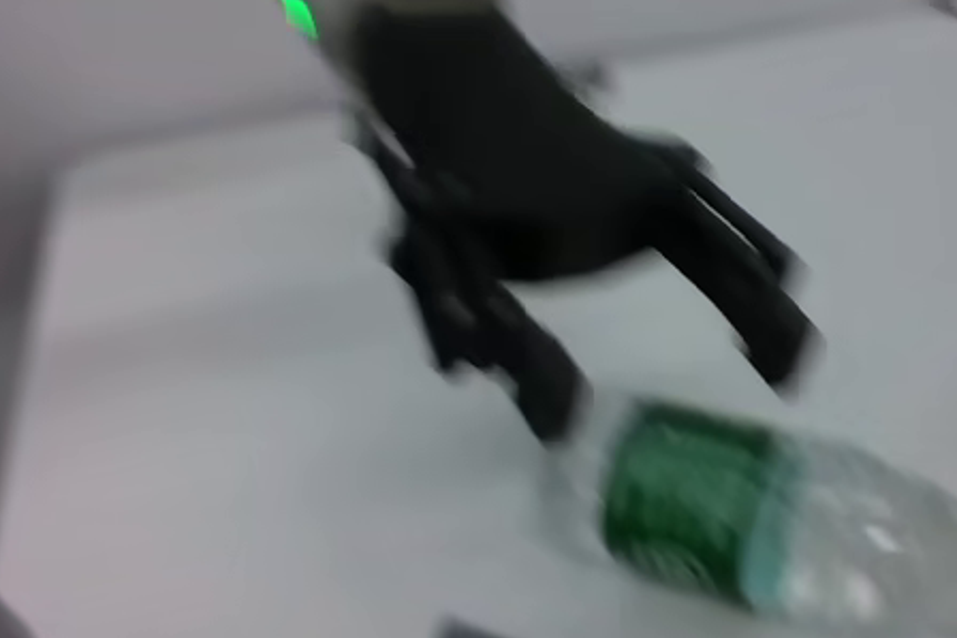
The span of the green label from edge to edge is 2.0 inches.
From the bottle at 748,515 to the green label at 691,476 it is 0.9 inches.
